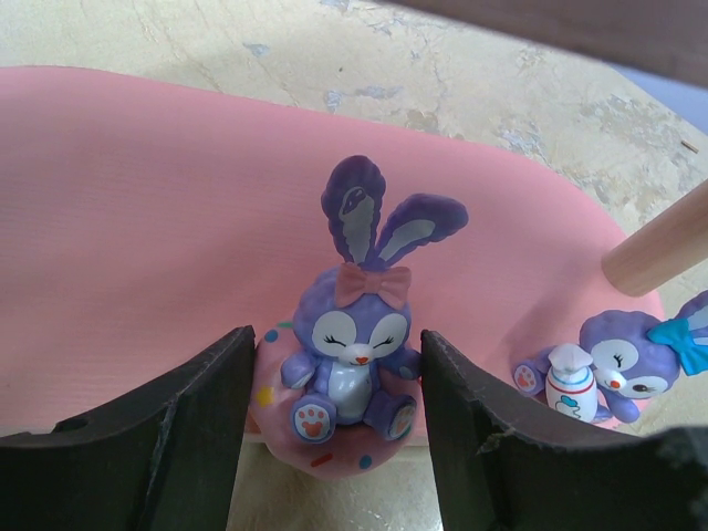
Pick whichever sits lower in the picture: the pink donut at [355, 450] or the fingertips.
In the picture, the pink donut at [355, 450] appears lower than the fingertips.
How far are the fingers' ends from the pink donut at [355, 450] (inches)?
1.4 in away.
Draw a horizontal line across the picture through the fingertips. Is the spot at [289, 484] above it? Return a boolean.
False.
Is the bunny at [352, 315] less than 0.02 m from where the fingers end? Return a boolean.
False
